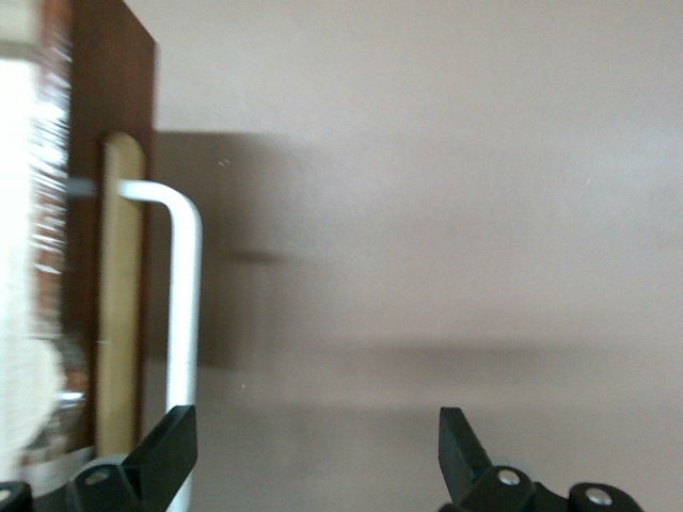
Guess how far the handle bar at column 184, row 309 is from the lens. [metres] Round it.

0.19 m

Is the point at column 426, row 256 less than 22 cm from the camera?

No

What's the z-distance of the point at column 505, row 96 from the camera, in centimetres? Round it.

31 cm

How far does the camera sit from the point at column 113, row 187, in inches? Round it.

7 in

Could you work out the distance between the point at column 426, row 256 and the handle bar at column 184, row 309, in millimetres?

188 mm

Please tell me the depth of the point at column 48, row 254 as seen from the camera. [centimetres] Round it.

16 cm

